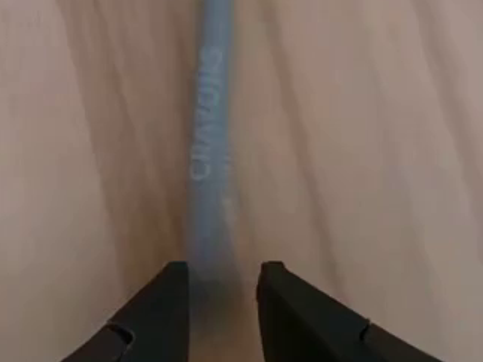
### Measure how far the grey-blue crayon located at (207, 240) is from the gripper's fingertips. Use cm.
1.4 centimetres.

